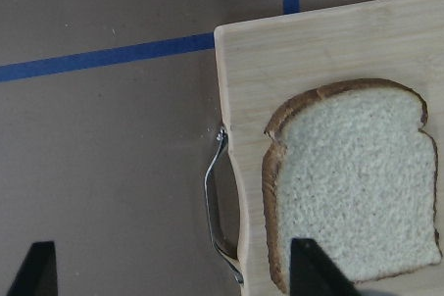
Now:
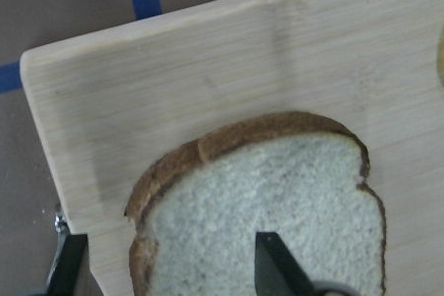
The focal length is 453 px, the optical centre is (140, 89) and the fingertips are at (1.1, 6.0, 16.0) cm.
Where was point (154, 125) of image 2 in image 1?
[290, 76]
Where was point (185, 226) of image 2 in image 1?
[304, 140]
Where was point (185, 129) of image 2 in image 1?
[309, 81]
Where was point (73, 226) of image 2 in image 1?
[231, 135]
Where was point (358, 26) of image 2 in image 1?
[424, 29]
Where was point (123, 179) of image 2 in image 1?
[266, 109]
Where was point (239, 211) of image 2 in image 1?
[339, 135]
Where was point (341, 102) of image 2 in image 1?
[411, 77]
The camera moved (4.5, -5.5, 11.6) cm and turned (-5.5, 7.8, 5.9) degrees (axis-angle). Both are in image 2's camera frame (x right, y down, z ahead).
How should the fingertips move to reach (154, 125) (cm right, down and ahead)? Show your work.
In image 1: (290, 76)
Lens distortion: small
With the camera's turn undone = (290, 76) rotated by (5.5, -7.8, -5.9) degrees = (221, 22)
Shift in y = 22 - 125 = -103 px
Pixels from centre = 22 - 89 = -67 px
Depth = (focal length * move down - pixels from centre * move ahead) / shift = (453 * (-5.5) - (-67) * 11.6) / (-103) = (-2491.5 - (-777.2)) / (-103) = -1714.3 / (-103) = 16.6 cm
Right of the camera = (x - centre x) * depth / focal length = (154 - 140) * 16.6 / 453 = 0.5 cm
Down from the camera = (y - centre y) * depth / focal length = (125 - 89) * 16.6 / 453 = 1.3 cm
Offset = (right, down, depth) - fingertips = (0.5, 1.3, 16.6) - (1.1, 6.0, 16.0) = (-0.6, -4.7, 0.6) cm
Between the fingers? no
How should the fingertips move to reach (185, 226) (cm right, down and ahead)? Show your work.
In image 1: (304, 140)
Lens distortion: small
With the camera's turn undone = (304, 140) rotated by (5.5, -7.8, -5.9) degrees = (239, 82)
Shift in y = 82 - 226 = -144 px
Pixels from centre = 82 - 89 = -7 px
Depth = (focal length * move down - pixels from centre * move ahead) / shift = (453 * (-5.5) - (-7) * 11.6) / (-144) = (-2491.5 - (-81.2)) / (-144) = -2410.3 / (-144) = 16.7 cm
Right of the camera = (x - centre x) * depth / focal length = (185 - 140) * 16.7 / 453 = 1.7 cm
Down from the camera = (y - centre y) * depth / focal length = (226 - 89) * 16.7 / 453 = 5.1 cm
Offset = (right, down, depth) - fingertips = (1.7, 5.1, 16.7) - (1.1, 6.0, 16.0) = (0.6, -0.9, 0.7) cm
Between the fingers? maybe
